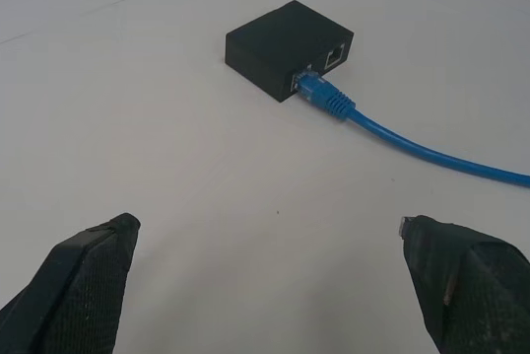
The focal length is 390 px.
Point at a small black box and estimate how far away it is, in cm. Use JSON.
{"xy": [291, 40], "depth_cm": 20.3}
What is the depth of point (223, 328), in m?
0.127
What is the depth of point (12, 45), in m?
0.222
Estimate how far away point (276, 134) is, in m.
0.189
